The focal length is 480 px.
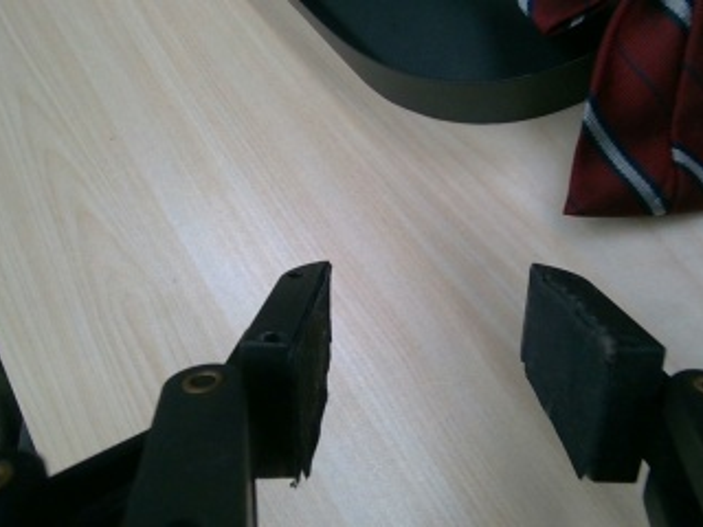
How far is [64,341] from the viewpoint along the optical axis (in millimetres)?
222

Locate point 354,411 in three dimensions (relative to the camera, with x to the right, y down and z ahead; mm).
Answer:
(1, 54, 174)

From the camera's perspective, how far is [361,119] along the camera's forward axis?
0.195 m

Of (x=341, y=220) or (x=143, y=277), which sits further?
(x=143, y=277)

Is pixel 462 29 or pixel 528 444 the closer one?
pixel 528 444

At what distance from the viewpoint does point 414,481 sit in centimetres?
16.3

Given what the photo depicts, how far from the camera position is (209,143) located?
0.216 meters

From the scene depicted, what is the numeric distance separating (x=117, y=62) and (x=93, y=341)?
0.137 m

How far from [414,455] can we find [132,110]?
20.1cm

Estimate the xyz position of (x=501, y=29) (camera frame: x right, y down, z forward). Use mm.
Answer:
(59, -91, 182)

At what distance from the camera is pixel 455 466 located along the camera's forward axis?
160 mm

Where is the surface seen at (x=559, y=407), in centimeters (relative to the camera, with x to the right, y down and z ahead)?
(3.7, 2.6, 8.3)

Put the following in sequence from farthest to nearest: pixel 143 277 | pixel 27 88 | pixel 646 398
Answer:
pixel 27 88 → pixel 143 277 → pixel 646 398

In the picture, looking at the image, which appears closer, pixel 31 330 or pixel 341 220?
pixel 341 220

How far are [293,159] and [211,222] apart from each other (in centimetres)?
4.5

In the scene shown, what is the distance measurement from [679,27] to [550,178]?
5.7 cm

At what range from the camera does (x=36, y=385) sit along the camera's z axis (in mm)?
223

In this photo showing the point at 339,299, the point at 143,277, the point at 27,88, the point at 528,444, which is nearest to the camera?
the point at 528,444

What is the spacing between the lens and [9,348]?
23.1 cm

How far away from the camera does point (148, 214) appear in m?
0.220

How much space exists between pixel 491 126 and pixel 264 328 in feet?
0.447

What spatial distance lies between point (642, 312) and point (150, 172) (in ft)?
0.687

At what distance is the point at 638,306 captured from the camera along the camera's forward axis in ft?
0.494
